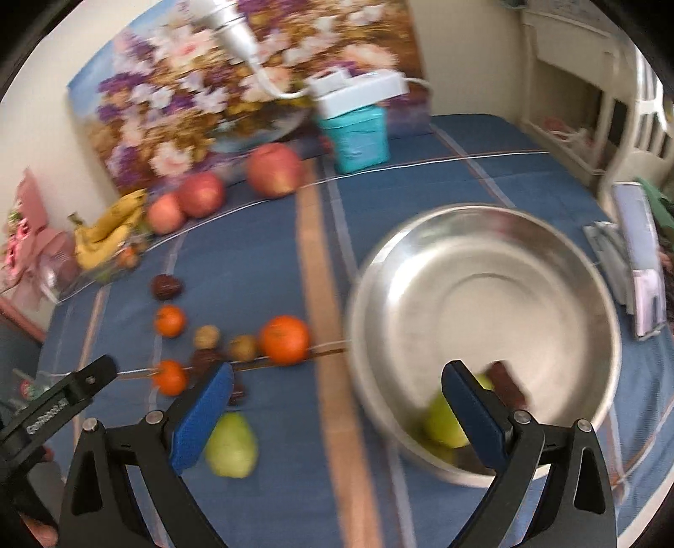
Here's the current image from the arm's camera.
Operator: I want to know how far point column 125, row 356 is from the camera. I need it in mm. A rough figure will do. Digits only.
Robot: 245
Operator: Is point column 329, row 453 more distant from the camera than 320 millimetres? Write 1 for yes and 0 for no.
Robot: 0
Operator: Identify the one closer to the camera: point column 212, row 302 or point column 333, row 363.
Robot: point column 333, row 363
